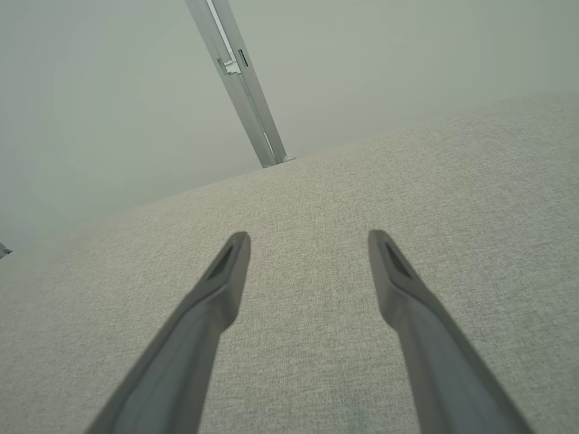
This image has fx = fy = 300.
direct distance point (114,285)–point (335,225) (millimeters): 241
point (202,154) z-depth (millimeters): 772
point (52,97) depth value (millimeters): 705
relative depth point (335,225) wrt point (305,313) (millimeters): 62
